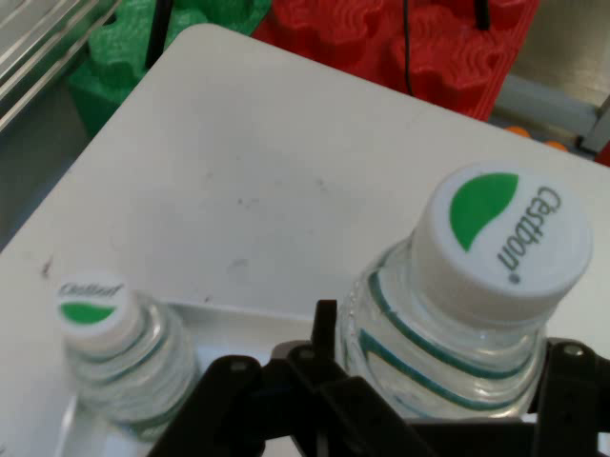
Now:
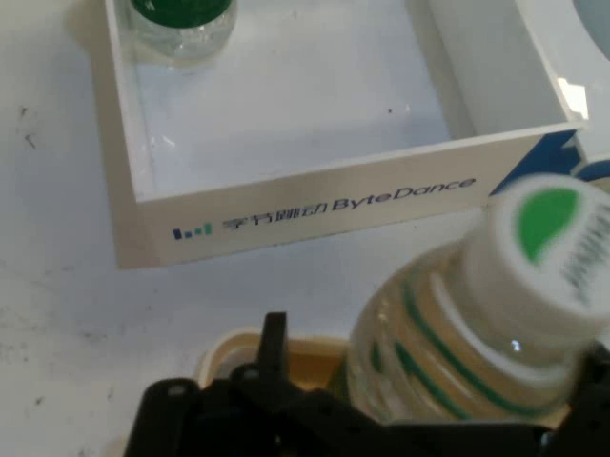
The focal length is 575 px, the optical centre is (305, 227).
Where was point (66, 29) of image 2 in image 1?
[56, 378]
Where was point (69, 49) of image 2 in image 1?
[49, 401]
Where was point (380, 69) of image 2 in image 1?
out of view
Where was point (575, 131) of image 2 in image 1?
out of view
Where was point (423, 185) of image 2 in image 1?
out of view
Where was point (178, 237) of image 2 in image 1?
out of view
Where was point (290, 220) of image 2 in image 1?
out of view
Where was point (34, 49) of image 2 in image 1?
[22, 392]
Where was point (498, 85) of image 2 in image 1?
out of view
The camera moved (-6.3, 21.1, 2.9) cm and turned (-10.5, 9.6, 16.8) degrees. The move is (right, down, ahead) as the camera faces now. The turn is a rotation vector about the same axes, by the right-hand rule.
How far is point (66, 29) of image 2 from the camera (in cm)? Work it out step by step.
Same point in image 1: (56, 378)
Lens distortion: small
With the camera's turn undone = (56, 378) rotated by (10.5, -9.6, -16.8) degrees = (-10, 360)
Disparity in y = 360 - 29 = 331 px
Pixels from centre = 360 - 227 = 133 px
Depth = (focal length × move down - pixels from centre × move ahead) / disparity = (575 × 21.1 - 133 × 2.9) / 331 = (12132.5 - 385.7) / 331 = 11746.8 / 331 = 35.5 cm
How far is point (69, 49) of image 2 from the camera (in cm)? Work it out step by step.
Same point in image 1: (49, 401)
Lens distortion: small
With the camera's turn undone = (49, 401) rotated by (10.5, -9.6, -16.8) degrees = (-8, 384)
Disparity in y = 384 - 49 = 335 px
Pixels from centre = 384 - 227 = 157 px
Depth = (focal length × move down - pixels from centre × move ahead) / disparity = (575 × 21.1 - 157 × 2.9) / 335 = (12132.5 - 455.3) / 335 = 11677.2 / 335 = 34.9 cm
